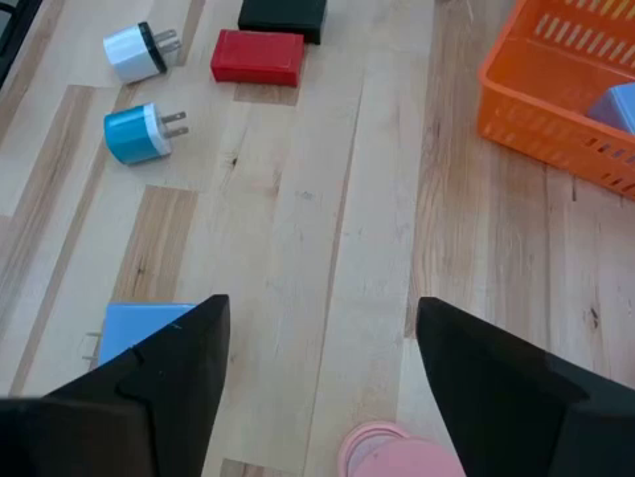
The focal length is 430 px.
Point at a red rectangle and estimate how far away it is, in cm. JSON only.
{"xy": [258, 57], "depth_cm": 29.9}
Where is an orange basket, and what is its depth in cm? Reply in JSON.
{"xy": [578, 47], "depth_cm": 28.8}
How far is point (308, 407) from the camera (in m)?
0.235
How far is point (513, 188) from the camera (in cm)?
26.7
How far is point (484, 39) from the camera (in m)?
0.308
